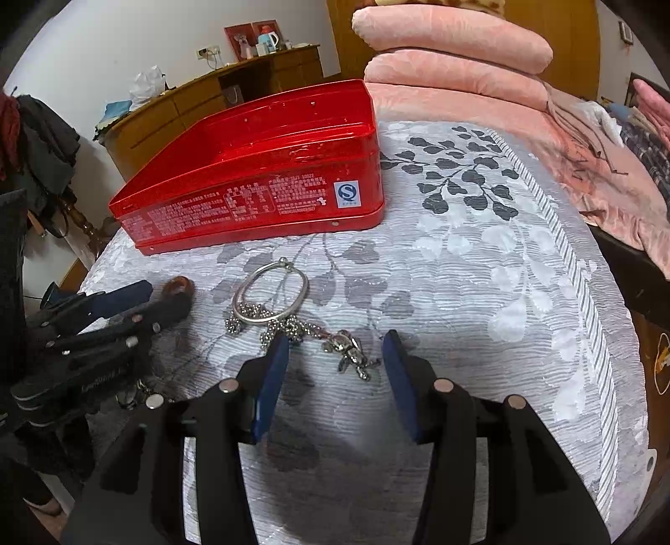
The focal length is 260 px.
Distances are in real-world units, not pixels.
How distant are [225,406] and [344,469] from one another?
6.3cm

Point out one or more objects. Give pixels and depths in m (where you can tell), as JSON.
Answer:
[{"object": "brown ring", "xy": [178, 287]}, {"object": "silver bangle", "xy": [272, 293]}, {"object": "small silver pendant", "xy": [350, 353], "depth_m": 0.124}]

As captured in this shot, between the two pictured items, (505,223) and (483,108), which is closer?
(505,223)

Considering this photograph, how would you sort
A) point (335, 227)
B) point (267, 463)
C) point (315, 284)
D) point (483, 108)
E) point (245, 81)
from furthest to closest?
point (245, 81) → point (483, 108) → point (335, 227) → point (315, 284) → point (267, 463)

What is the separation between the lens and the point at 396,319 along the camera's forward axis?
13.1cm

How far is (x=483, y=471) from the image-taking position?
7.4cm

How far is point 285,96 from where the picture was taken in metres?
0.283

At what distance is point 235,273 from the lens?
173mm

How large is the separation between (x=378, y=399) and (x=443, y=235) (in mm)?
113

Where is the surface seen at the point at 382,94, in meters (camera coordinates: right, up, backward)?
(0.136, 0.530, -0.613)

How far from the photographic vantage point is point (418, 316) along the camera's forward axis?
0.130 meters

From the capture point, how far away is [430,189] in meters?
0.196

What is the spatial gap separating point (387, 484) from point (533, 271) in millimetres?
148

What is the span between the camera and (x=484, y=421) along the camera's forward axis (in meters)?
0.057

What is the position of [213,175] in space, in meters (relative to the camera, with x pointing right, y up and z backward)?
(-0.079, 0.064, -0.144)

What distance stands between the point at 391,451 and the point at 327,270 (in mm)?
110

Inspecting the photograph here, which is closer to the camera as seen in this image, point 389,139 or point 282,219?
point 282,219

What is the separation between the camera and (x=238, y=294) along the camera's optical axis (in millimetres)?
160
